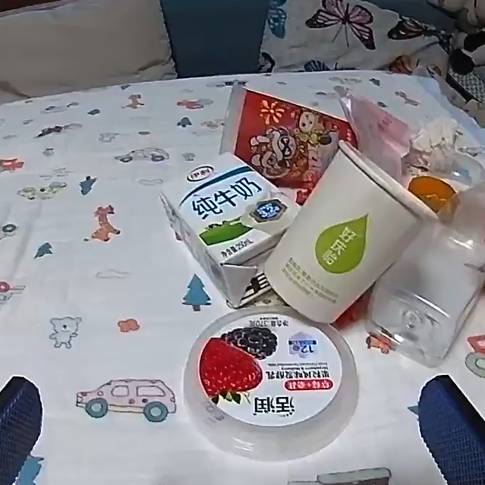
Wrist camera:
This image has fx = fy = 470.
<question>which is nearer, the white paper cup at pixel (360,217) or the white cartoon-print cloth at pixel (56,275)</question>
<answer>The white paper cup is closer to the camera.</answer>
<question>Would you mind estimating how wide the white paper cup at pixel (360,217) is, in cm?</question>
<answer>It's about 5.3 centimetres across.</answer>
